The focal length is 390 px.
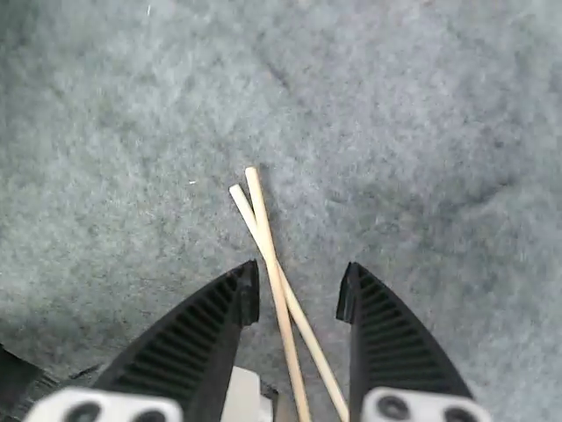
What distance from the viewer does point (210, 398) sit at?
0.09 metres

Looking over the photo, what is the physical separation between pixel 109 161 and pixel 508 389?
0.851ft

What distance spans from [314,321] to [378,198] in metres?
0.08

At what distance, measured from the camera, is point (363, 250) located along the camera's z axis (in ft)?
0.70

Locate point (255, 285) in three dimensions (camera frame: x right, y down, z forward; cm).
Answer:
(-1.1, 2.4, 12.7)

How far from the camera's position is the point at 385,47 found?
0.19 meters

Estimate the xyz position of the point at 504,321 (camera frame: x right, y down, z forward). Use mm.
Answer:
(124, 63, 229)

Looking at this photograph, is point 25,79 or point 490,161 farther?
point 490,161

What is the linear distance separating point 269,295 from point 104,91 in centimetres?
13.0

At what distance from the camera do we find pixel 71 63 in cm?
18.6

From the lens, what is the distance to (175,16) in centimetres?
18.4

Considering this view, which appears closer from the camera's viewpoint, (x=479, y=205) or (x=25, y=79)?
(x=25, y=79)

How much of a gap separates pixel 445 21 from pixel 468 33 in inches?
0.52

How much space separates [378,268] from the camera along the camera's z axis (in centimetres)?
21.6

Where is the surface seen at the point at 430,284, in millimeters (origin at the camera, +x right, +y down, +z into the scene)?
(79, 41, 220)

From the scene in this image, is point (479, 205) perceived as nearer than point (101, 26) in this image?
No

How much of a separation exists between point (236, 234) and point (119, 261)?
61mm

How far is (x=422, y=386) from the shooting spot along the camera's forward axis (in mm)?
82

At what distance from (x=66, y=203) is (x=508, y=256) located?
235 mm

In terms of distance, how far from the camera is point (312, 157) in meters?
0.20

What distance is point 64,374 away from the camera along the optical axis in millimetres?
213
